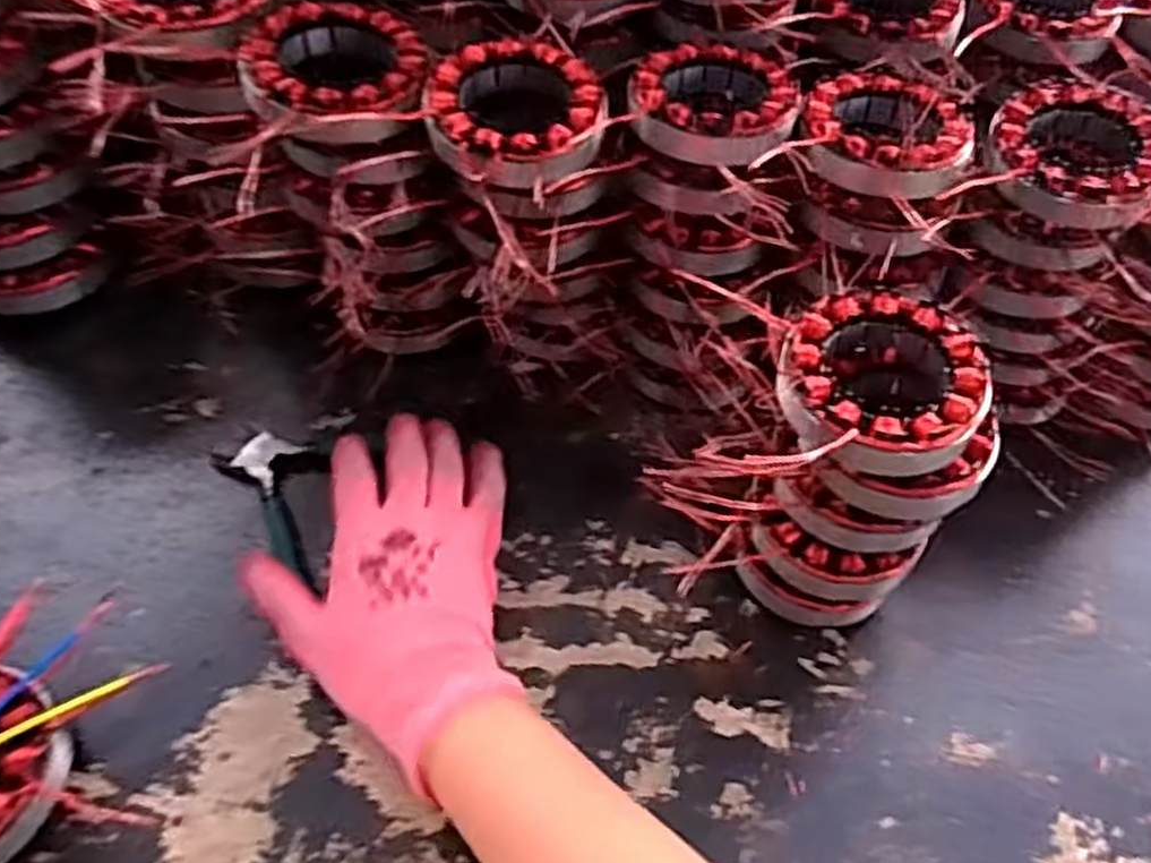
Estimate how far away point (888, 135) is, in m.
0.45
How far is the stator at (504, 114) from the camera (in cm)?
44.5
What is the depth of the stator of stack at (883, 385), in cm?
38.7
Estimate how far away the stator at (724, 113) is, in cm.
45.7
